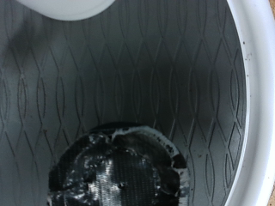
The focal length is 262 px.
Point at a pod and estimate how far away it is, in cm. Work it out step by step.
Location: (116, 172)
Edge pixels: (57, 163), (185, 163)
Size in the image = 185 − 57 = 128 px
True size ≈ 4.8 cm
Depth = focal length × true size ÷ size in the image = 262 × 4.8 ÷ 128 = 9.8 cm
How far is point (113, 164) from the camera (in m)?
0.102
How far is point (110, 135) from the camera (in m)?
0.098
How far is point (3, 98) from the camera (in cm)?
13.7
